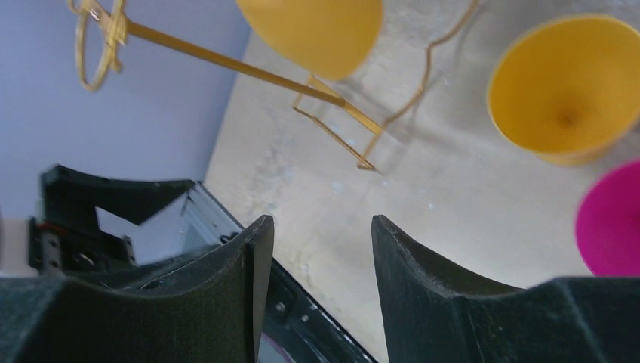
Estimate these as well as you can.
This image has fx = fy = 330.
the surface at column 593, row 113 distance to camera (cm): 28
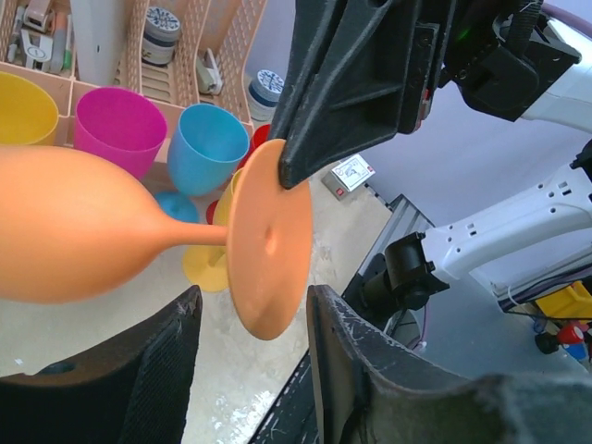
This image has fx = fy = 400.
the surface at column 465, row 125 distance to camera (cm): 71
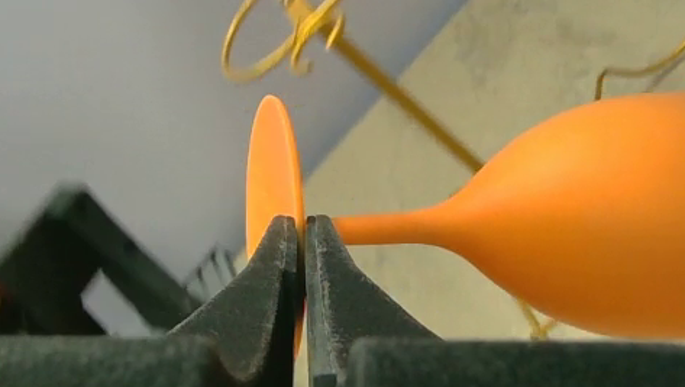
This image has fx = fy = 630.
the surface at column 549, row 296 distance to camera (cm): 16
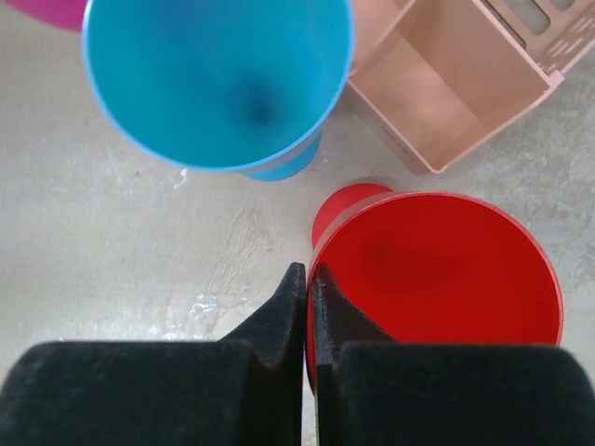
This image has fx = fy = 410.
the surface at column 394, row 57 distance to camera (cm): 28
